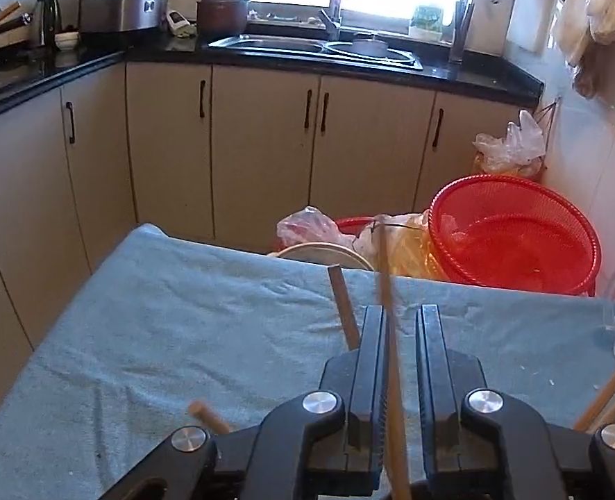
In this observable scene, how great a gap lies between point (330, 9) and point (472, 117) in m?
0.789

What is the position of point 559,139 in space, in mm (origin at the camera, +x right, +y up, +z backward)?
(675, 297, -984)

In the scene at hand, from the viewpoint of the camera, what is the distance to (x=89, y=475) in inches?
10.21

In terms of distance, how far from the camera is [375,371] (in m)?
0.094

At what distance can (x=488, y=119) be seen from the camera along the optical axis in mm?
1211

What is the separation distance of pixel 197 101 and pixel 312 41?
51.5 centimetres

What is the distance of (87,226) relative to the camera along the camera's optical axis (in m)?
1.322

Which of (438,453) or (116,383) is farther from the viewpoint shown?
(116,383)

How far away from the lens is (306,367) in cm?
37.2

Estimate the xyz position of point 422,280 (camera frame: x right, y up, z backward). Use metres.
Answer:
(0.132, -0.037, -0.481)

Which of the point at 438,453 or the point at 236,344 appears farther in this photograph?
the point at 236,344

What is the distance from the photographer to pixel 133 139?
1.472 metres

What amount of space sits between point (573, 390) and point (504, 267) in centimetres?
46.3

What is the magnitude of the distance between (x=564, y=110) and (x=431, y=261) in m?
0.668

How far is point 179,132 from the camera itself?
142.8 centimetres

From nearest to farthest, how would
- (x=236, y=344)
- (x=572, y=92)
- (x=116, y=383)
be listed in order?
1. (x=116, y=383)
2. (x=236, y=344)
3. (x=572, y=92)

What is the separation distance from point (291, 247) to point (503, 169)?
0.635 metres

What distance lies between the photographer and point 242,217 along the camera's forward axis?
5.174 feet

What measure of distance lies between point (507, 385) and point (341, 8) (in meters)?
1.654

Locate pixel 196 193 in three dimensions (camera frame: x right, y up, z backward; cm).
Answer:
(-41.9, 20.1, -155.6)

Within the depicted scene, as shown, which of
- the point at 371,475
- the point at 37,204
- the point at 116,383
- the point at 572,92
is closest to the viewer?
the point at 371,475

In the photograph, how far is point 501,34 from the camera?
1.457 meters
